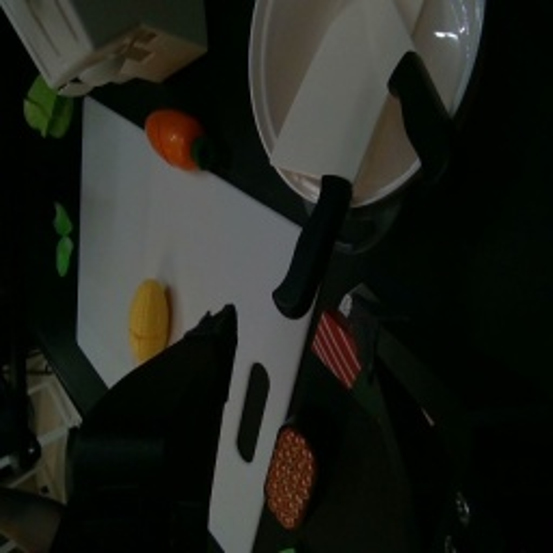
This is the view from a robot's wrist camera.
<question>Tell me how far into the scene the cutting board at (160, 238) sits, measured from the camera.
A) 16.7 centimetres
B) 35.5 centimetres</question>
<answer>B</answer>
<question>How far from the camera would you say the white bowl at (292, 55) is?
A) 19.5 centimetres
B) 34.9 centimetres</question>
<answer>A</answer>
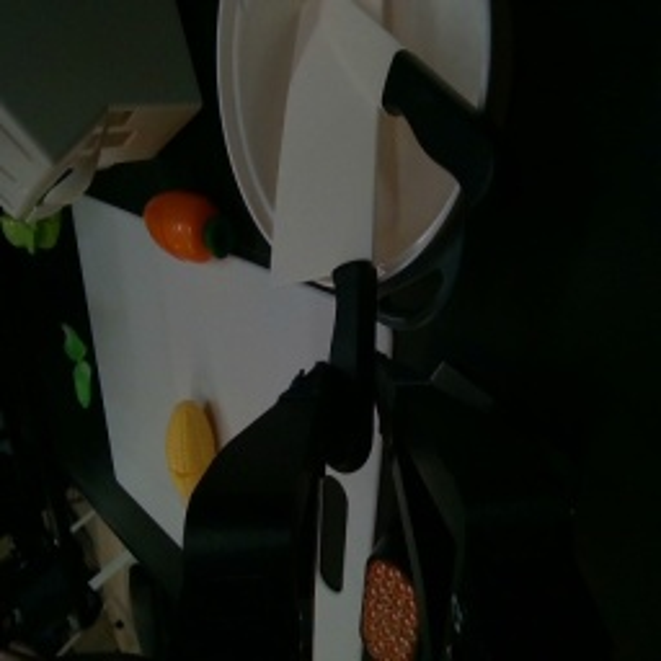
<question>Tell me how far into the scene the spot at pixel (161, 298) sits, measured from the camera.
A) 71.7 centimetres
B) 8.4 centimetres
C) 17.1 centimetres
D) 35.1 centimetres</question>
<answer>D</answer>
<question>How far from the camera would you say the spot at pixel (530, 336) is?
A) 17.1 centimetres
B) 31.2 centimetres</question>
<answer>A</answer>
